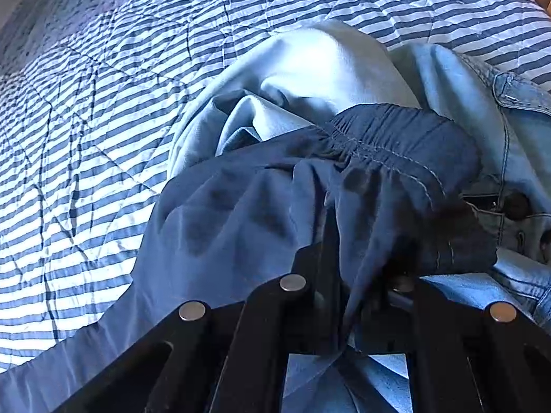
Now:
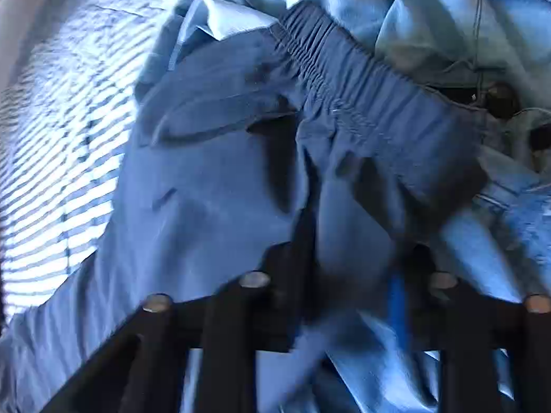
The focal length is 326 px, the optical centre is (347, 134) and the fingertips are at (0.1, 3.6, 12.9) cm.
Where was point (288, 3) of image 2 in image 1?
[336, 110]
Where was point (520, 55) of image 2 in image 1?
[535, 170]
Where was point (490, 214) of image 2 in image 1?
[529, 305]
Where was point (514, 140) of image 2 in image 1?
[527, 238]
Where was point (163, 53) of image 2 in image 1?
[202, 152]
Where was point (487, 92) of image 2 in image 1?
[506, 199]
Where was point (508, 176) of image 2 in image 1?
[541, 278]
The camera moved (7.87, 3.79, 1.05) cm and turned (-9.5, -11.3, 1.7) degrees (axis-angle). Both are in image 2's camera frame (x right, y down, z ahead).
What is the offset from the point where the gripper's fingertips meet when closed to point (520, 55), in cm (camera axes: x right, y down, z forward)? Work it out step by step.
In image 1: (535, 170)
Lens distortion: too large to triangulate
Estimated depth ≈ 17.7 cm
Right of the camera ≈ 10.7 cm
Down from the camera ≈ -4.9 cm
From the fingertips = (right, down, depth) − fingertips = (10.7, -4.9, 17.7) − (0.1, 3.6, 12.9) = (10.6, -8.5, 4.8) cm
Would the fingertips close on that exact spot? no
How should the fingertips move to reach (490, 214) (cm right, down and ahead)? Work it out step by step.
In image 1: (529, 305)
Lens distortion: too large to triangulate
Estimated depth ≈ 13.4 cm
Right of the camera ≈ 6.5 cm
Down from the camera ≈ 3.6 cm
From the fingertips = (right, down, depth) − fingertips = (6.5, 3.6, 13.4) − (0.1, 3.6, 12.9) = (6.4, 0.0, 0.5) cm
Would the fingertips close on that exact spot? no
